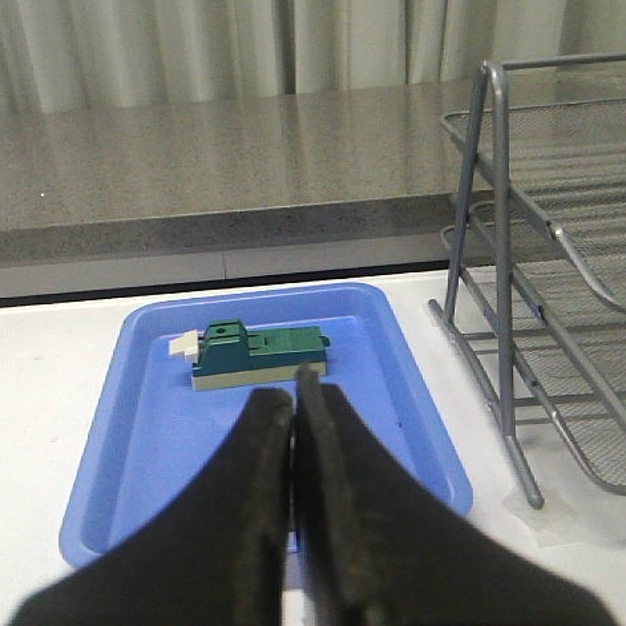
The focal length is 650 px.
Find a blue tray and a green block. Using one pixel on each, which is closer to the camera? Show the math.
Blue tray: at (145, 481), depth: about 48.5 cm
Green block: at (257, 354), depth: about 57.5 cm
Compare the depths: 48.5 < 57.5
Closer: blue tray
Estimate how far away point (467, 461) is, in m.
0.485
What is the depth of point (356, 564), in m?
0.066
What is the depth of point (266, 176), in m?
0.832
